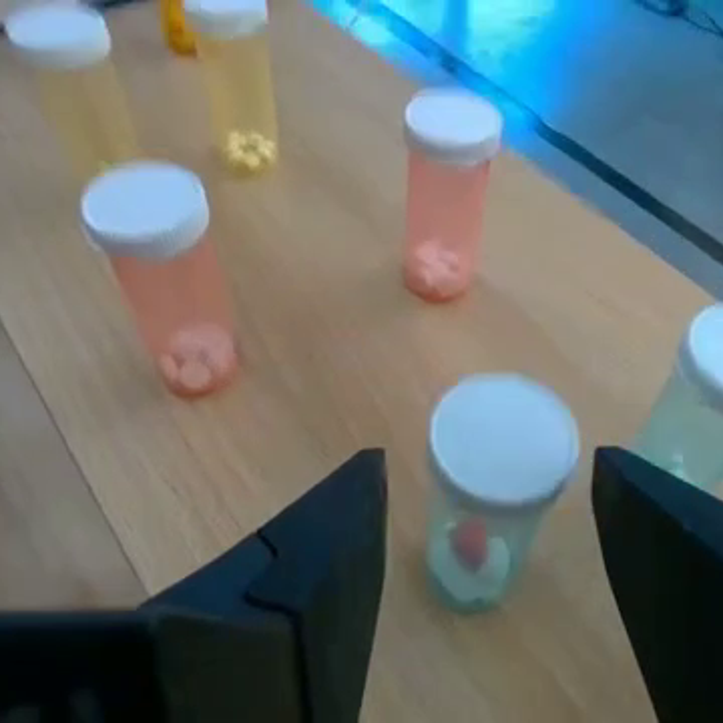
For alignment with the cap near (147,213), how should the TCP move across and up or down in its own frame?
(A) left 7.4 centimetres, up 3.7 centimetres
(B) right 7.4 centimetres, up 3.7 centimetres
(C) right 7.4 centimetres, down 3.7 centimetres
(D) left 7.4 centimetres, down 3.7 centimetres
(A)
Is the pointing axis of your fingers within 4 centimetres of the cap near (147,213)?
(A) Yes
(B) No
(B)
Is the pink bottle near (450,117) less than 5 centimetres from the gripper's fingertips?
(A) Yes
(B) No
(B)
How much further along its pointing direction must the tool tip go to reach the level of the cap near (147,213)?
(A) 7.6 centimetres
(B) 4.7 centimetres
(B)
